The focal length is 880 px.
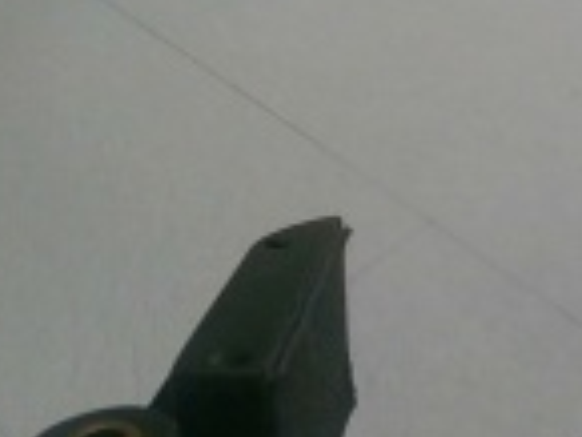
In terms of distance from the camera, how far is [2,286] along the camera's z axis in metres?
0.20

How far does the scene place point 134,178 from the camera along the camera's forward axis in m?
0.21

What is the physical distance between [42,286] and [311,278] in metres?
0.12

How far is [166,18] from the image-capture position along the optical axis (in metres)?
0.26

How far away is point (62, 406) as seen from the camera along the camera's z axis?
0.17 metres

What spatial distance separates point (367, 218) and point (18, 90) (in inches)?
4.07

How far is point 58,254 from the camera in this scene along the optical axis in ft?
0.66

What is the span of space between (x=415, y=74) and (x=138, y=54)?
76 mm

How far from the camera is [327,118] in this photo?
0.22 meters

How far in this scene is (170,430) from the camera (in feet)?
0.24

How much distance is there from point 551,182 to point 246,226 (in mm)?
71

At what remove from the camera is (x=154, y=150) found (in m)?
0.22

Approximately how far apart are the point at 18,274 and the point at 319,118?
0.08 m

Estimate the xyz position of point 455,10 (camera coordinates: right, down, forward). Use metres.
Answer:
(0.048, -0.061, 0.252)

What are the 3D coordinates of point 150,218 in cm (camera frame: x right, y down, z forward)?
(-3.0, 0.0, 20.5)

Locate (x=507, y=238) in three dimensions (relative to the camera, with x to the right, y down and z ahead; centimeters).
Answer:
(4.8, 0.4, 18.7)

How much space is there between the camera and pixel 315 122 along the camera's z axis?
0.731 feet

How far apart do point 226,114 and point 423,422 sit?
0.10 meters
